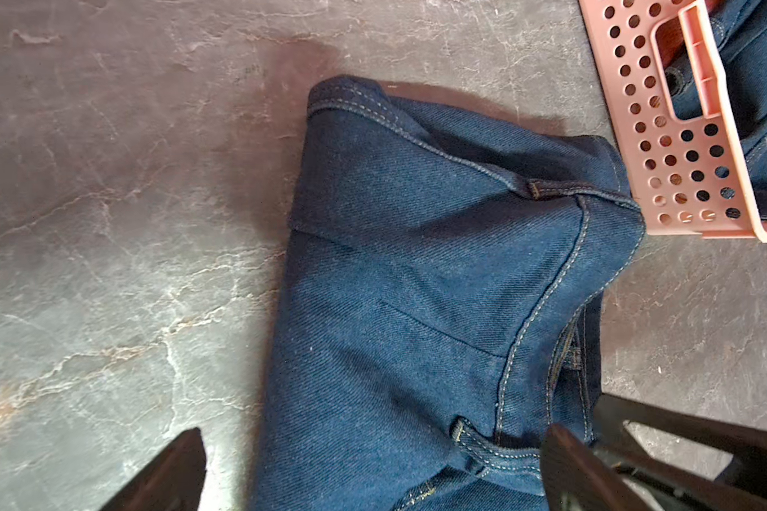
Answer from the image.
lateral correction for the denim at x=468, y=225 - right
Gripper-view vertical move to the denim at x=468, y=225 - up
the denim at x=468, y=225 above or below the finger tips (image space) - above
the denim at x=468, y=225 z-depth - 17.3 cm
